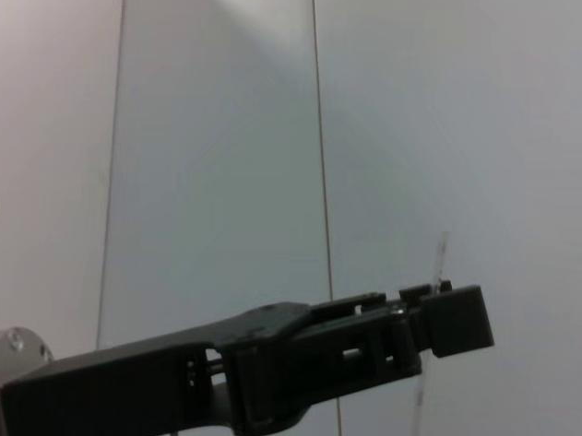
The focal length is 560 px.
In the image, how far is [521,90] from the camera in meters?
0.506

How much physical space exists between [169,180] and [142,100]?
16.3 centimetres

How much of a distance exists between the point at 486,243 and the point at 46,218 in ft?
1.870

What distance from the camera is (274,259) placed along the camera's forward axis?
24.90 inches

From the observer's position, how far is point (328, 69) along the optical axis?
0.651 meters

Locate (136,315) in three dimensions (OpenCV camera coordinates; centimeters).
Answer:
(-20.6, 13.1, 75.2)

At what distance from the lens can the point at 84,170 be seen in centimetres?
82.8

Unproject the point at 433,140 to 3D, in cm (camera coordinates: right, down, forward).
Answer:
(14.0, -7.6, 54.7)

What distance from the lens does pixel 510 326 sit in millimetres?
464

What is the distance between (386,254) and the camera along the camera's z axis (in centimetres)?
54.8

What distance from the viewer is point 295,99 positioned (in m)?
0.672

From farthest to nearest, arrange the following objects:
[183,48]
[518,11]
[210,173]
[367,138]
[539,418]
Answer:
[183,48] > [210,173] > [367,138] > [518,11] > [539,418]

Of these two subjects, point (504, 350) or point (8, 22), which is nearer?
point (504, 350)

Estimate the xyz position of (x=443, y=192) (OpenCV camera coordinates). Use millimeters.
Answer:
(144, -24, 528)

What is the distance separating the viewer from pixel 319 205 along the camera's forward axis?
2.010 feet

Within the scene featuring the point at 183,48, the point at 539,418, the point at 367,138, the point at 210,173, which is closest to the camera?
the point at 539,418

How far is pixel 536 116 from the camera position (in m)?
0.492

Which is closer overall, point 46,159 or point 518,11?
point 518,11

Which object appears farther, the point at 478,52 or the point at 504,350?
the point at 478,52

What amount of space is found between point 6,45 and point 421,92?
1.851 ft

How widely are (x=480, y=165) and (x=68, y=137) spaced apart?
0.585 metres

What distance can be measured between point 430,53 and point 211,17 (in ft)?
1.209

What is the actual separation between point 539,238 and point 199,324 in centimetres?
39.8
